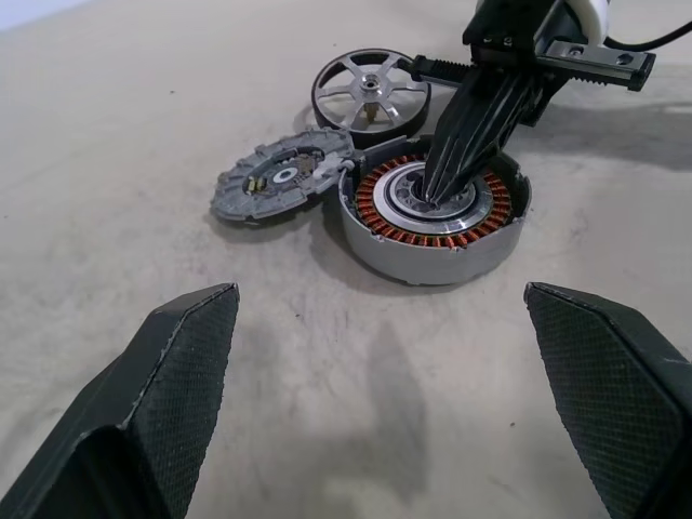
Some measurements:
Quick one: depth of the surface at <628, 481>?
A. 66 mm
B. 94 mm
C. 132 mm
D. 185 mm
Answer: A.
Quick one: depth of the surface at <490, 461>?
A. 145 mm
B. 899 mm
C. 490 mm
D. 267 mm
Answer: A.
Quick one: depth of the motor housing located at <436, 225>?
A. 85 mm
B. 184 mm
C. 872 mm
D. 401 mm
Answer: B.
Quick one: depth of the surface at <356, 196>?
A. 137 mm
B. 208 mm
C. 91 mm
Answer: B.
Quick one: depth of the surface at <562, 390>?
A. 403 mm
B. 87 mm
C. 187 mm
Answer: B.
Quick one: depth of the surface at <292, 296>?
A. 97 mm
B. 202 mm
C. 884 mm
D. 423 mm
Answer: B.
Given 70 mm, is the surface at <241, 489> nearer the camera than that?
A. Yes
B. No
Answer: B.
